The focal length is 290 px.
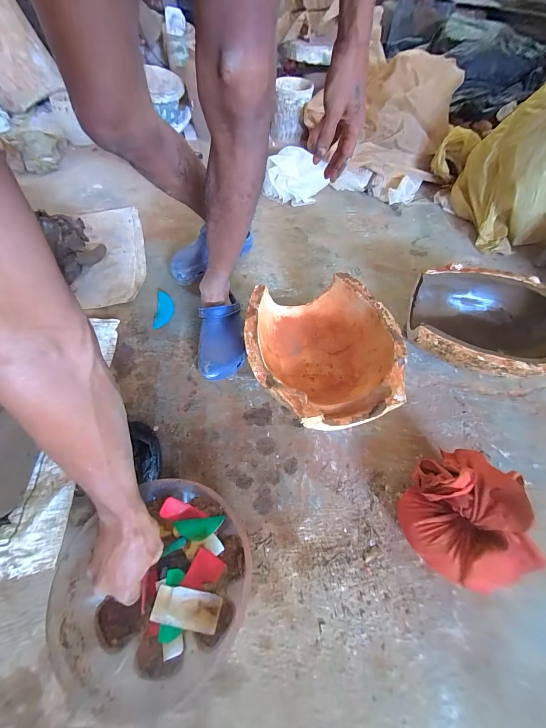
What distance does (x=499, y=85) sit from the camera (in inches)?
53.80

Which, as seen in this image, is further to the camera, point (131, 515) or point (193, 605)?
point (193, 605)

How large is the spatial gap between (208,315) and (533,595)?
0.766 m

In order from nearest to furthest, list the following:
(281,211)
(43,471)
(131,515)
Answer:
1. (131,515)
2. (43,471)
3. (281,211)

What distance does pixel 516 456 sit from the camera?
1.919 ft

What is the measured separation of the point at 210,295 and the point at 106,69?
371 mm

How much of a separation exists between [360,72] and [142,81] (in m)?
0.316

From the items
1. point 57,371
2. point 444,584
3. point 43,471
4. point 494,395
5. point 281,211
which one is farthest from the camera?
point 281,211

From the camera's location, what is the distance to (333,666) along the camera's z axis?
1.384ft

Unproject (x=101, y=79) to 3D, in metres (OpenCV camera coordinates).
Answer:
(-0.237, -0.393, 0.399)

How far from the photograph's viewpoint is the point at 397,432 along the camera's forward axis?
609 millimetres

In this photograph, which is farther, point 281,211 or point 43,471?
point 281,211

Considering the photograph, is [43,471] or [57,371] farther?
[43,471]

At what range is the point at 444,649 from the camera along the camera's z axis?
0.431 metres

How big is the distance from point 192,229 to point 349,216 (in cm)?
56.6

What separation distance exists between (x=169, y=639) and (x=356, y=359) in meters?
0.578

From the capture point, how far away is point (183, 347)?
0.713 m

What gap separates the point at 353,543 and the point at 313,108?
1.569 m

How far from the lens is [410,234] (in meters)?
1.001

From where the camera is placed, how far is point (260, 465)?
1.874 ft

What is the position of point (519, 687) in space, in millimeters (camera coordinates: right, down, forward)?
(356, 468, 417)

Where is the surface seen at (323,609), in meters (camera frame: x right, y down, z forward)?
(0.079, 0.386, 0.454)

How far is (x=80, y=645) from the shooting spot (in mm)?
383
